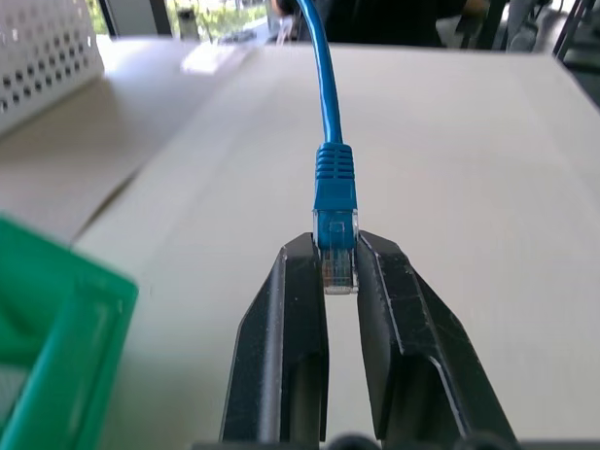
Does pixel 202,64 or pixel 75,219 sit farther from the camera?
pixel 202,64
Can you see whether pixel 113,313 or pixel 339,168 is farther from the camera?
pixel 113,313
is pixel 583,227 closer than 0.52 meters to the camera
yes
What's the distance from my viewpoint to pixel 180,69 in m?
roughly 0.526 meters
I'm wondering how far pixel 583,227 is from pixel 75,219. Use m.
roughly 0.352 meters
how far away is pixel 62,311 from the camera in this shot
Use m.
roughly 0.153 meters
